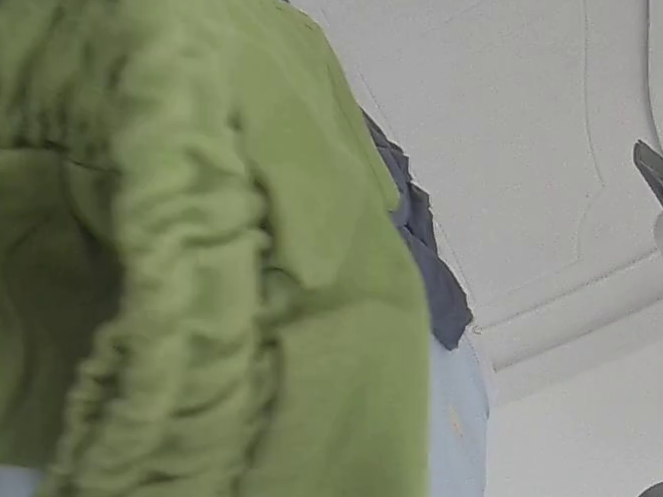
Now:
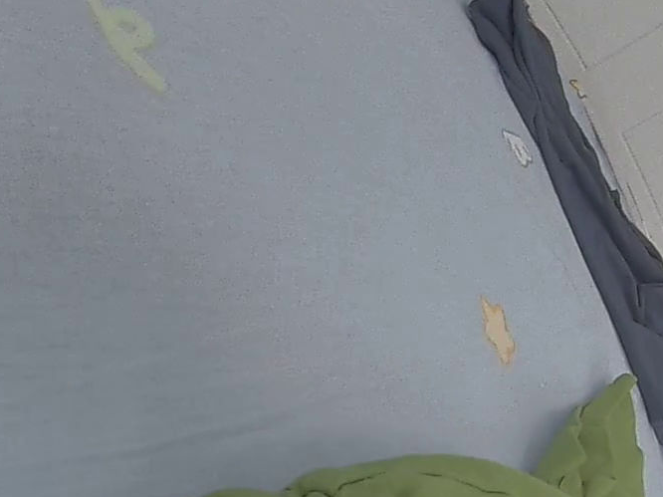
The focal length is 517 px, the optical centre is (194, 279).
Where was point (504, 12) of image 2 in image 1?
out of view
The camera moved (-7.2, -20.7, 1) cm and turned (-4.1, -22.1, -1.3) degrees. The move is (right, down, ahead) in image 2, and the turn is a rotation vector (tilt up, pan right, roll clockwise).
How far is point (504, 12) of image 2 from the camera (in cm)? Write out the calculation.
In image 1: out of view, so can't triangulate
Depth ≈ 45.9 cm
